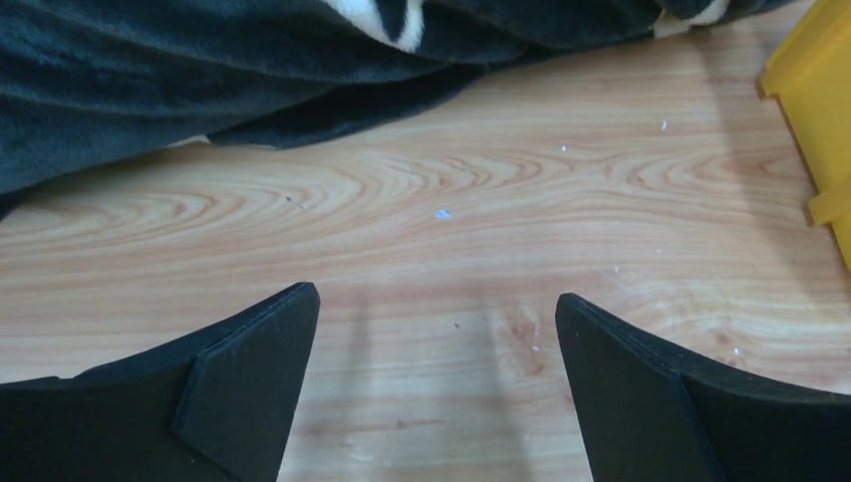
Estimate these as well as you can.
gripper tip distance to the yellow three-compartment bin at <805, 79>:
0.248 m
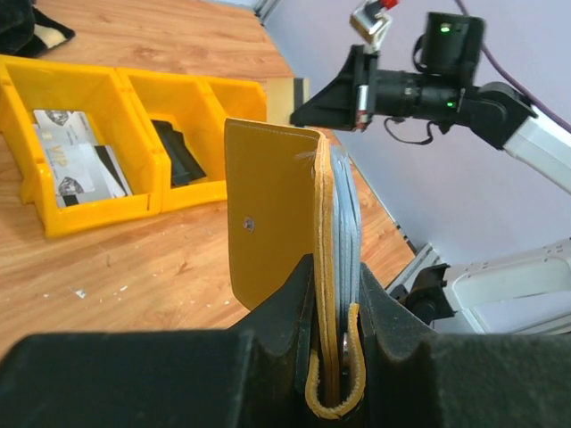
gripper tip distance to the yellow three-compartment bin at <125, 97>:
0.427 m
